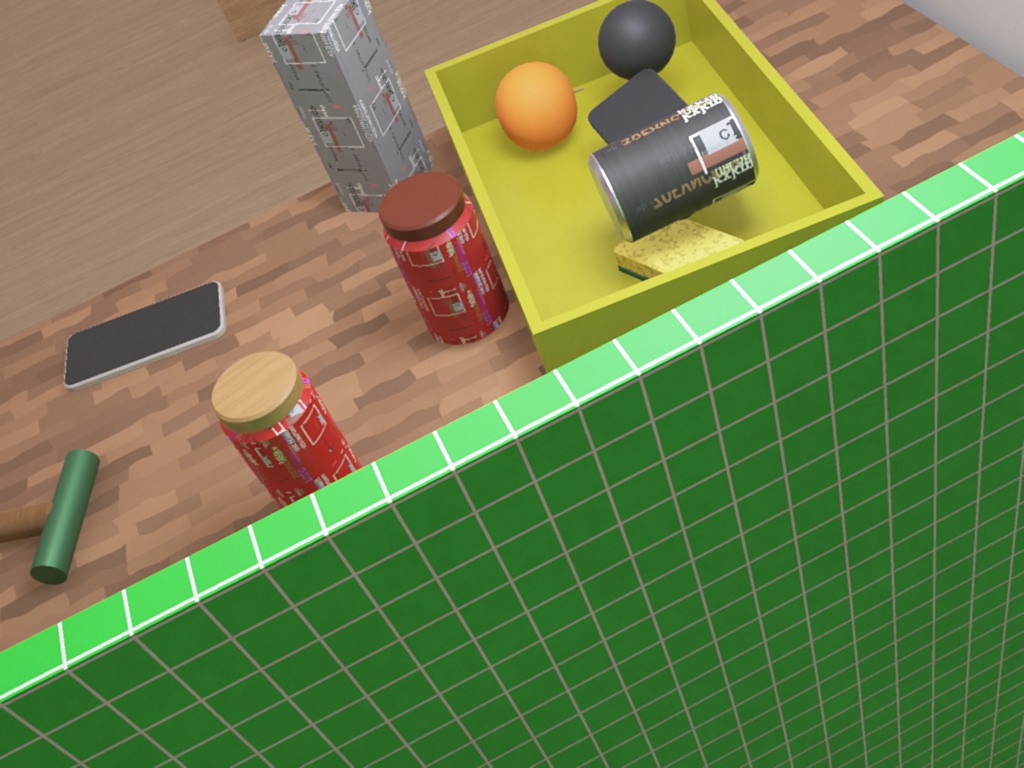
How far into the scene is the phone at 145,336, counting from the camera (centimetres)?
100.5 cm
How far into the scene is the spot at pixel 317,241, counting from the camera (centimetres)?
104.1 cm
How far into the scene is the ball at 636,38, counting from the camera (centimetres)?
93.2 cm
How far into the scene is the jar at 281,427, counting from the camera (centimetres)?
71.9 cm
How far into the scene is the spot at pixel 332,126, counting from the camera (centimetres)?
97.4 cm
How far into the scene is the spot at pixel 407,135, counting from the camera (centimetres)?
102.1 cm
